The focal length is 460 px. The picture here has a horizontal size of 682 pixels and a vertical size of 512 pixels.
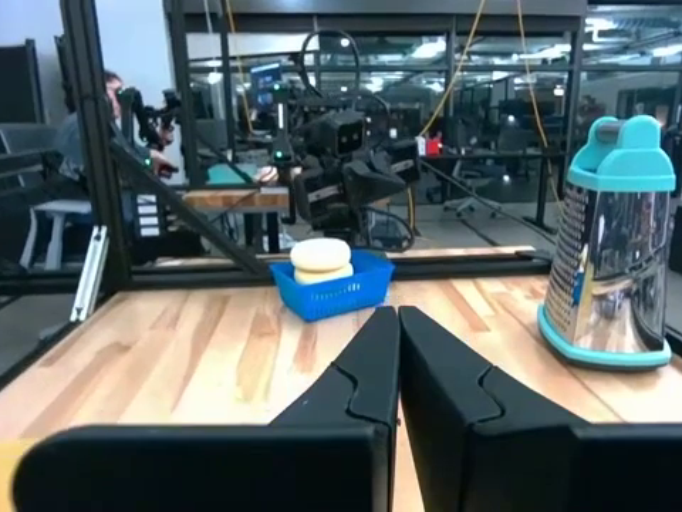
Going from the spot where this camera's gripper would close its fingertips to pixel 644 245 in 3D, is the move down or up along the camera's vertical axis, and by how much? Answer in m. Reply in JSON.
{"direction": "up", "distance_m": 0.028}

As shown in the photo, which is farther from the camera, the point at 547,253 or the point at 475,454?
the point at 547,253

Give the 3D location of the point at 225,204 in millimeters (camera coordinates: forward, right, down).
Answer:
(1723, -424, -192)

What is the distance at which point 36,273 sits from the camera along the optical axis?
78.7 cm

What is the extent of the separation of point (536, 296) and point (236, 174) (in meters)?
1.57

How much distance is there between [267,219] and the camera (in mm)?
2086

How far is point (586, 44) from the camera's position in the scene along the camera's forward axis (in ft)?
14.60

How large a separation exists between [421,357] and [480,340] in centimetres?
50.6

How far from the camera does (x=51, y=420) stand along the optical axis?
0.43m

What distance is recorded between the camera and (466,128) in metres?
4.37

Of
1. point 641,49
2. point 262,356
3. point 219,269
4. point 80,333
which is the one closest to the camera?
point 262,356

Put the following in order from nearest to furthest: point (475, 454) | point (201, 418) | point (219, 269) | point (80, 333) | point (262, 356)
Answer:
point (475, 454)
point (201, 418)
point (262, 356)
point (80, 333)
point (219, 269)

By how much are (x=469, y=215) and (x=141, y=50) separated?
3340 millimetres

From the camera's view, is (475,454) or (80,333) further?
(80,333)

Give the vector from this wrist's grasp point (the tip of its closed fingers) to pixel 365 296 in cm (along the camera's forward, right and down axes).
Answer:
(53.7, 2.0, 3.9)

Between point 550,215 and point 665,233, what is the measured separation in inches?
177.52

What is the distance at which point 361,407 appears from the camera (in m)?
0.06

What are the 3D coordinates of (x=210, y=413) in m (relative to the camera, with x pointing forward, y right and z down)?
(0.431, -0.119, 0.144)

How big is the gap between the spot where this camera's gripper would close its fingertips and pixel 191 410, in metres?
0.38

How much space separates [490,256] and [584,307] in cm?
36.5

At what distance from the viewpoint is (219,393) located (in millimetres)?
464

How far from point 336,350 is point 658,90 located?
535.8cm

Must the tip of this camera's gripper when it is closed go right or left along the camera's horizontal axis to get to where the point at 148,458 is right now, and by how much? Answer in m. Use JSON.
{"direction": "left", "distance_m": 0.030}

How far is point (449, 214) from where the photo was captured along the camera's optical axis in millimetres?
4804

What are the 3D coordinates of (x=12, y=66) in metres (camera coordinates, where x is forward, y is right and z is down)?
(2.868, -2.002, -1.157)

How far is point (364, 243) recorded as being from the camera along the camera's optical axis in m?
0.77

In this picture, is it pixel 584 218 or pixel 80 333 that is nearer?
pixel 584 218
